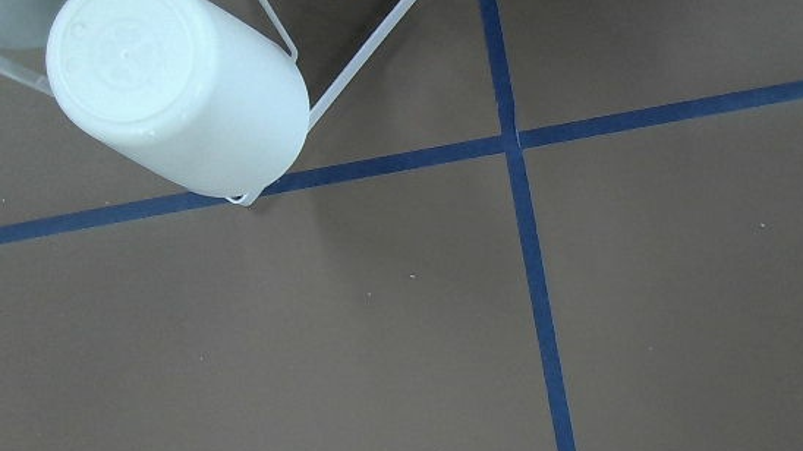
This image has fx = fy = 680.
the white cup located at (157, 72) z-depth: 0.22 m
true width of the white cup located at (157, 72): 0.06 m
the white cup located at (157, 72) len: 0.10 m
